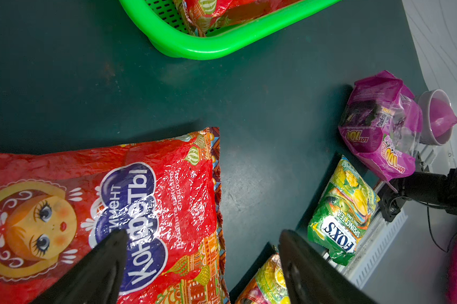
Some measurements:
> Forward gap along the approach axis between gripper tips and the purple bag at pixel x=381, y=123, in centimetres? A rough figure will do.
I'd say 21 cm.
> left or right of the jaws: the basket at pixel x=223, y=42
For the basket at pixel x=223, y=42, it's right.
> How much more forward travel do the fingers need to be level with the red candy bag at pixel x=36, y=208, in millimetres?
Roughly 40 mm ahead of the tips.
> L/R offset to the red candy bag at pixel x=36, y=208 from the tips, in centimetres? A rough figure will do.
It's 13 cm left.
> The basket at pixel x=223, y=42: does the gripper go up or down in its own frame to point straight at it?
Move the gripper up.
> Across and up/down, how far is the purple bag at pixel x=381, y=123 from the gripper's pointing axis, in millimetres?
You'd move 295 mm right and 24 mm down.
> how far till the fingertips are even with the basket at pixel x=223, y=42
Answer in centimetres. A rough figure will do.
Still 10 cm.
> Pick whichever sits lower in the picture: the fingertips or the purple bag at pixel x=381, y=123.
In the picture, the fingertips appear lower than the purple bag at pixel x=381, y=123.
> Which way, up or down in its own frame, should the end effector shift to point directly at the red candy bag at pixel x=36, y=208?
You'd move down.
